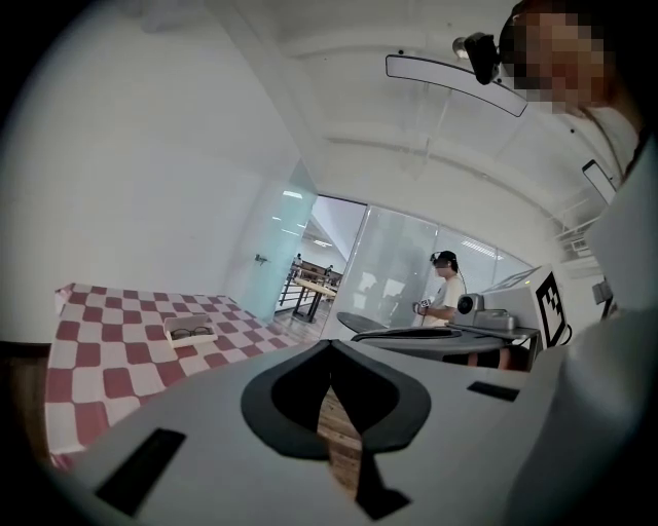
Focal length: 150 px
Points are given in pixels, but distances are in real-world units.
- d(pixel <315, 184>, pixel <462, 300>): 104 in
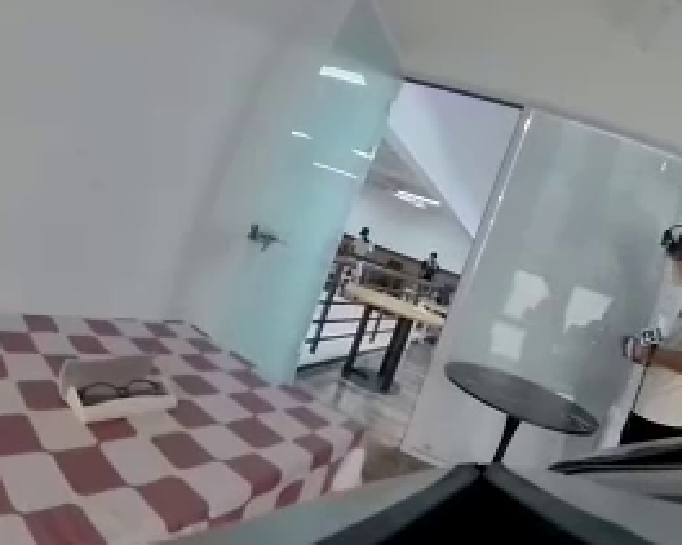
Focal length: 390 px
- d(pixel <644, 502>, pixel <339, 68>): 92 in
